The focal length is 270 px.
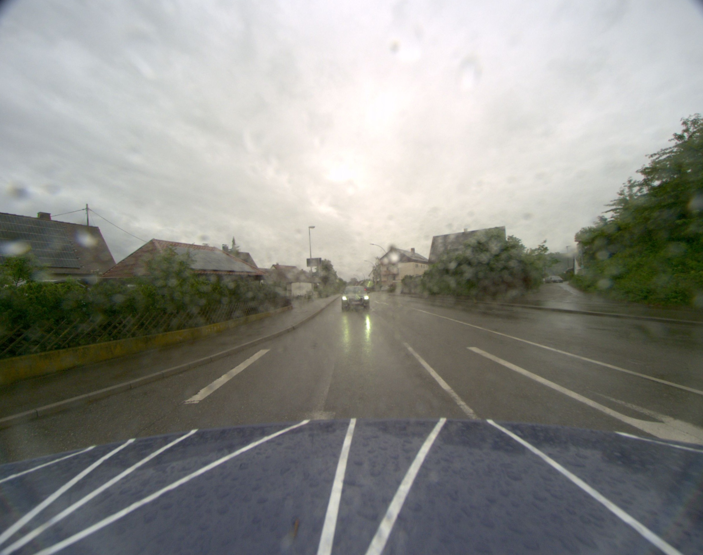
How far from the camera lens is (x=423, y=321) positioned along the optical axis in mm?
11336

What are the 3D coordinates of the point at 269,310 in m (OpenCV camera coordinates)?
(-4.04, 1.62, 12.99)

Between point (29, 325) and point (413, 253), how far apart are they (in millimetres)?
75671

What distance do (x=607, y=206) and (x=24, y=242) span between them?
140 ft

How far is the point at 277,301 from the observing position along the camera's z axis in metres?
14.4

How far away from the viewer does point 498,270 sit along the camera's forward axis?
20094 mm

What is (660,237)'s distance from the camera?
53.0 ft

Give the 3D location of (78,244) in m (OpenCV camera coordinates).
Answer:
(-23.89, -2.81, 23.52)

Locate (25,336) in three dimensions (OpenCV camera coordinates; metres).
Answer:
(-6.03, 1.09, 4.93)

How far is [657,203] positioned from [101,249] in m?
39.1

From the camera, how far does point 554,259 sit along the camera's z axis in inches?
1506

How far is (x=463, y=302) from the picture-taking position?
19.8 meters

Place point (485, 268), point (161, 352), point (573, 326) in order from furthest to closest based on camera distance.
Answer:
point (485, 268) → point (573, 326) → point (161, 352)

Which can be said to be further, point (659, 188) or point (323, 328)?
point (659, 188)

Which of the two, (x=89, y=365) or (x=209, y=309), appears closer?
(x=89, y=365)

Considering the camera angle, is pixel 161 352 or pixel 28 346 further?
pixel 161 352

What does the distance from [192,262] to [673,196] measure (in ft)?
70.3

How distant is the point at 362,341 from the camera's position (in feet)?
25.6

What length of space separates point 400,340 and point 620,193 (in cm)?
2064

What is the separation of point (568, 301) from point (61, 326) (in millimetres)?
21119

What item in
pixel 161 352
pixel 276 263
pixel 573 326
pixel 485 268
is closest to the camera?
pixel 161 352

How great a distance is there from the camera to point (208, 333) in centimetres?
826

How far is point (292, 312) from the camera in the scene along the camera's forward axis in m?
15.8
